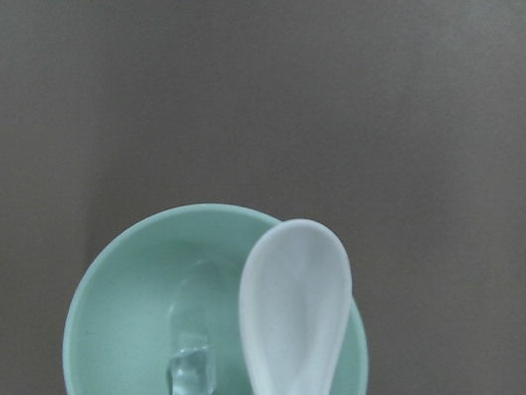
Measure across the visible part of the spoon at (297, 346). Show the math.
Real span ≈ 3.5 cm
Opposite edges: (242, 346), (341, 346)
Span in pixels = 341 − 242 = 99 px
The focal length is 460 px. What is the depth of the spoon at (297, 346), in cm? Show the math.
Depth = focal length × real span / span in pixels = 460 × 3.5 / 99 = 16.3 cm
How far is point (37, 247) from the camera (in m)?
0.269
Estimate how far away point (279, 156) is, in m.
0.253
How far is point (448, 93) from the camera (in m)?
0.242
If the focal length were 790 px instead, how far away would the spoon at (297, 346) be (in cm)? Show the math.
Depth = focal length × real span / span in pixels = 790 × 3.5 / 99 = 27.9 cm
